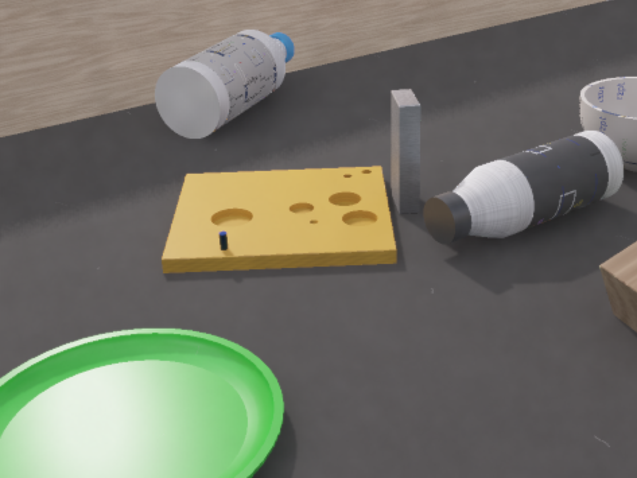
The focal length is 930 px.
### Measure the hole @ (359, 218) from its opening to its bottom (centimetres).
0.6 cm

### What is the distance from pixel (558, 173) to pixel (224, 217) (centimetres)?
22.1 cm

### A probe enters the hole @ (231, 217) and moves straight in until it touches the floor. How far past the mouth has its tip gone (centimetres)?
0.6 cm

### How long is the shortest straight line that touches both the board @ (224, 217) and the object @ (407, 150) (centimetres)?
0.5 cm

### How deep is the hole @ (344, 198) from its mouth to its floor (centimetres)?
0.8 cm

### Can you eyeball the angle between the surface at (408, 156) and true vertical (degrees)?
0 deg

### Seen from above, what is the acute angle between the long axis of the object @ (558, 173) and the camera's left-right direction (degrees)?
34 deg

